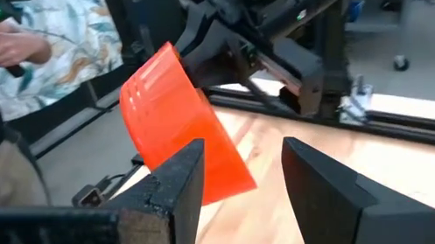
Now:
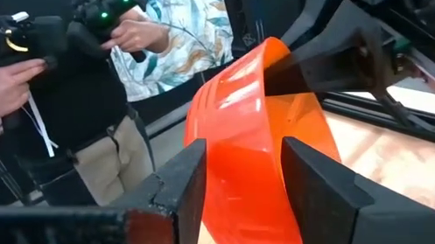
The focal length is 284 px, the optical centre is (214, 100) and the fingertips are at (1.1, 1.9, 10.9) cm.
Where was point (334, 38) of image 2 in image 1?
[210, 46]
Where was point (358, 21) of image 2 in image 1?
[224, 34]
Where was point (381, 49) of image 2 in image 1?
[240, 52]
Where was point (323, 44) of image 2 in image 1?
[204, 51]
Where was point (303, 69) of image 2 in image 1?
[192, 70]
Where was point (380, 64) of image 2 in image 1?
[240, 62]
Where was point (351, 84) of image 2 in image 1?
[225, 78]
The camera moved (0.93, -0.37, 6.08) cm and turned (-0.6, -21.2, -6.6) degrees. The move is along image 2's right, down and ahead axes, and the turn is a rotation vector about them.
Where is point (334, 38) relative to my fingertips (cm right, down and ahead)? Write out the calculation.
In image 1: (210, 46)
Lens distortion: too large to triangulate
Depth by eye: about 16.4 cm
Right of the camera = (x - centre x) * depth / focal length = (334 - 214) * 16.4 / 284 = 6.9 cm
Down from the camera = (y - centre y) * depth / focal length = (38 - 100) * 16.4 / 284 = -3.6 cm
Offset = (right, down, depth) - fingertips = (6.9, -3.6, 16.4) - (1.1, 1.9, 10.9) = (5.8, -5.5, 5.5) cm
If I closed now, would that point be between the fingertips? no
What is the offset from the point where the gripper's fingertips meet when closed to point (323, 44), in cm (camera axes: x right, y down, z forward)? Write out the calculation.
In image 1: (204, 51)
Lens distortion: small
Without the rotation = (204, 51) rotated by (0.6, 21.2, 6.6) degrees = (319, 50)
Disparity in y = 50 - 44 = 6 px, too small to triangulate
Depth by eye: about 16.7 cm
Right of the camera = (x - centre x) * depth / focal length = (323 - 214) * 16.7 / 284 = 6.4 cm
Down from the camera = (y - centre y) * depth / focal length = (44 - 100) * 16.7 / 284 = -3.3 cm
Offset = (right, down, depth) - fingertips = (6.4, -3.3, 16.7) - (1.1, 1.9, 10.9) = (5.3, -5.2, 5.8) cm
If I closed now, would that point be between the fingertips? no
